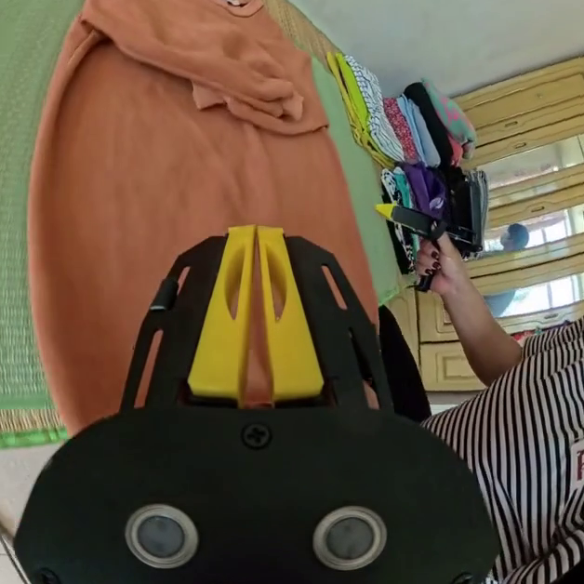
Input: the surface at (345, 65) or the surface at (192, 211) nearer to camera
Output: The surface at (192, 211).
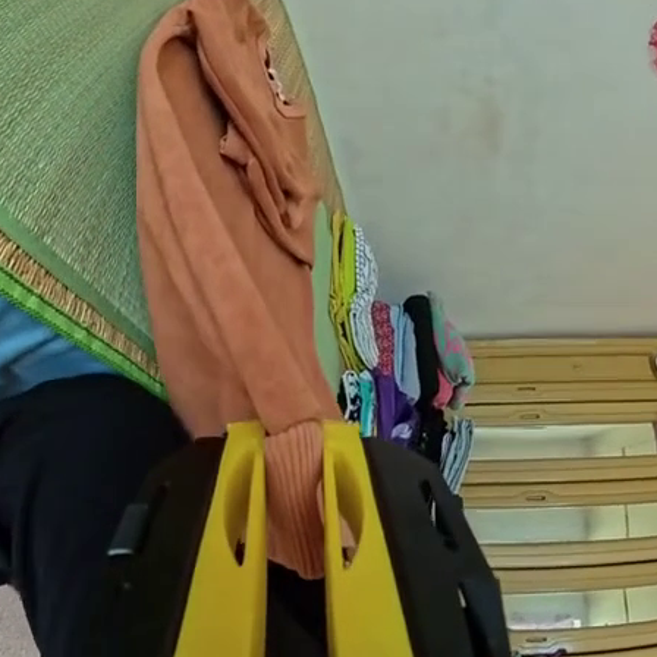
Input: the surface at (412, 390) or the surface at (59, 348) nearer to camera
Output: The surface at (59, 348).
